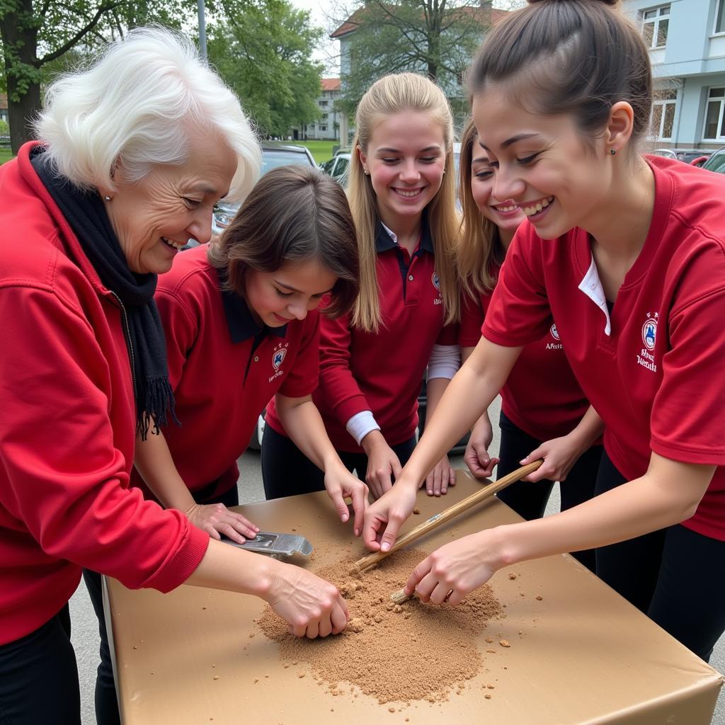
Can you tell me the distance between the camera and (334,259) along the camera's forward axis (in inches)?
57.2

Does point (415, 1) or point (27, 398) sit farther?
point (415, 1)

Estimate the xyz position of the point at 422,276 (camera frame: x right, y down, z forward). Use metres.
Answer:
(0.18, -0.26, 1.97)

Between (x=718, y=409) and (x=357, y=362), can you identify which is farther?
(x=357, y=362)

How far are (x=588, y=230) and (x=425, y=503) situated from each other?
771 mm

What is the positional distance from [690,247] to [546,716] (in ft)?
2.55

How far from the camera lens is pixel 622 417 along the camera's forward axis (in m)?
1.36

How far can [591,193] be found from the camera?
3.65 ft

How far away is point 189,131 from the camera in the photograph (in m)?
1.04

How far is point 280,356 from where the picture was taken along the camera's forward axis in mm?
1661

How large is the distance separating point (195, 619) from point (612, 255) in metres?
1.06

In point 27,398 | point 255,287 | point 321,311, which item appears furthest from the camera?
point 321,311

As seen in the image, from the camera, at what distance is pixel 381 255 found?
1947mm

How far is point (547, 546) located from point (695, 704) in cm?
32

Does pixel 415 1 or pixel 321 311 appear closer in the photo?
pixel 321 311

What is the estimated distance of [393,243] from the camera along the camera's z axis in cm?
193

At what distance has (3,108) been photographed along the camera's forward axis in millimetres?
34500

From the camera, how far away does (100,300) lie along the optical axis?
1023 mm

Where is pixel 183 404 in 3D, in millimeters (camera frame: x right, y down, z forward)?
(-417, 98, 1505)

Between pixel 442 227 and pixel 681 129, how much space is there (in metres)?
21.4

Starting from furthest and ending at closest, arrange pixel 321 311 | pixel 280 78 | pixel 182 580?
pixel 280 78 → pixel 321 311 → pixel 182 580

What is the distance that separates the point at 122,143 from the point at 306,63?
48.2 m

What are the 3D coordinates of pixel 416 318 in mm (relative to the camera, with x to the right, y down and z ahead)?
(164, -132, 1958)
